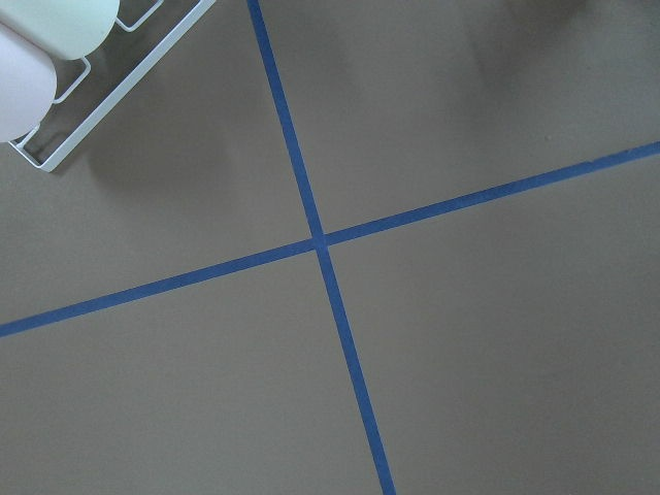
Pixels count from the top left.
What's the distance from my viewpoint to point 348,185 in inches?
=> Approx. 15.5 inches
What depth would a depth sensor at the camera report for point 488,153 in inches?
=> Approx. 15.6 inches
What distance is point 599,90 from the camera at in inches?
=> Approx. 15.7 inches
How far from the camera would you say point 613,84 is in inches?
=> Approx. 15.7 inches
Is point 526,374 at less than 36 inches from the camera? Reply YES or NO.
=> YES
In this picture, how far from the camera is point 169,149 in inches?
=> Approx. 15.7 inches
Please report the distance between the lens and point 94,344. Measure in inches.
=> Approx. 15.2 inches
